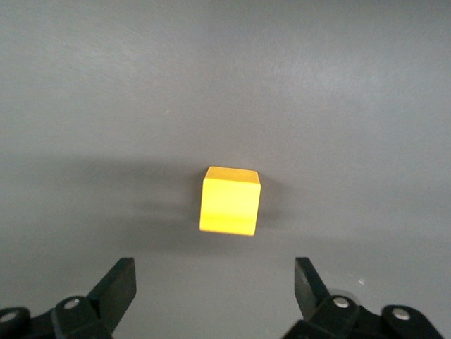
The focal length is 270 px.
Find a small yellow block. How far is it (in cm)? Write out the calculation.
Pixel: (230, 190)
Opposite edges: (227, 232), (233, 169)
Size in pixels = √((233 − 227)² + (232 − 169)²) = 63 px
Real size ≈ 6.0 cm
Distance = focal length × real size ÷ size in pixels = 270 × 6.0 ÷ 63 = 25.7 cm
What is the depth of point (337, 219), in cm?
29.3
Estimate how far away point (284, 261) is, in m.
0.30
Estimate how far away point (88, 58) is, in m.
0.26
